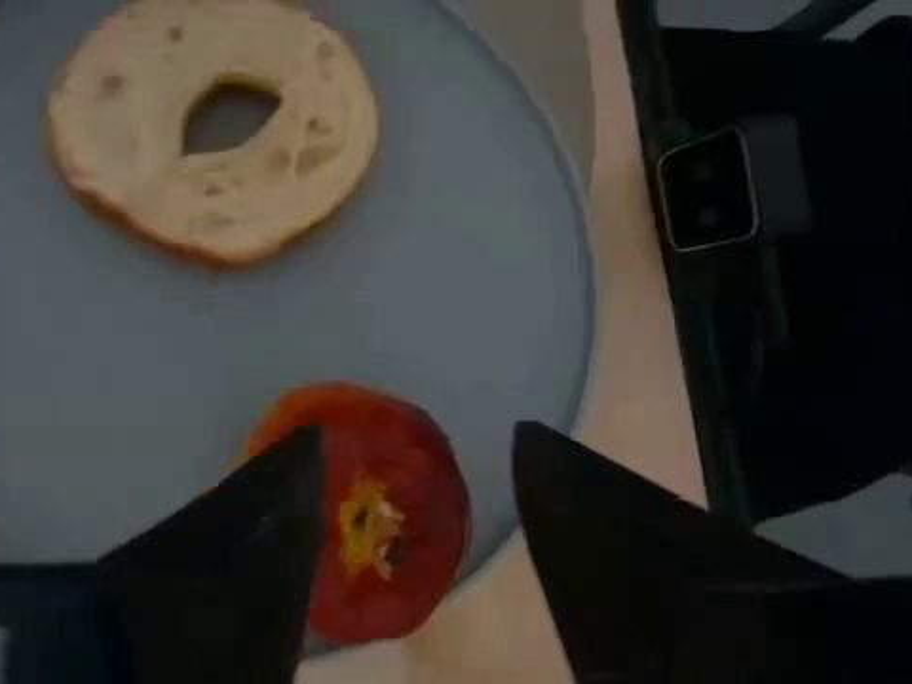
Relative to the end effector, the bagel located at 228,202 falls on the left.
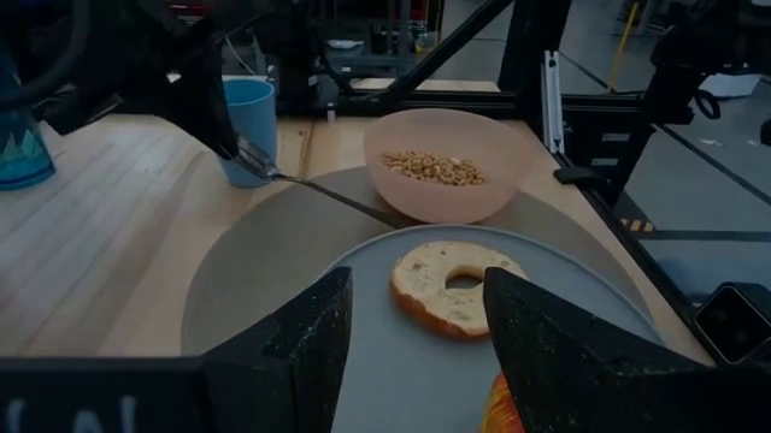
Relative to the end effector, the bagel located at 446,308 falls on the right.
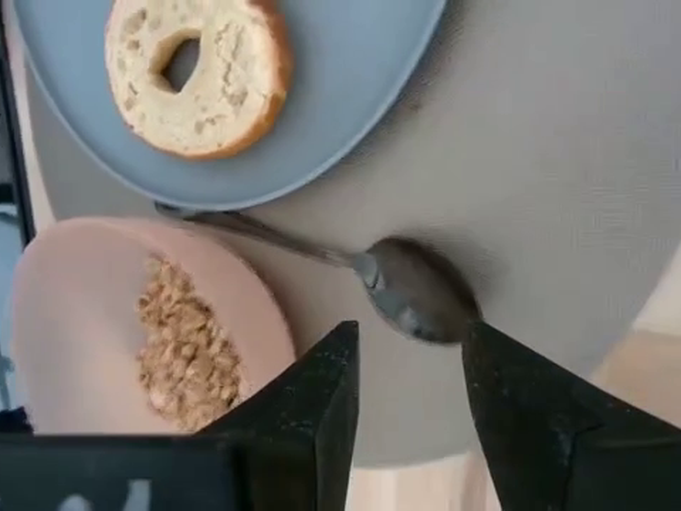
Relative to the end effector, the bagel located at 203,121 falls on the left.
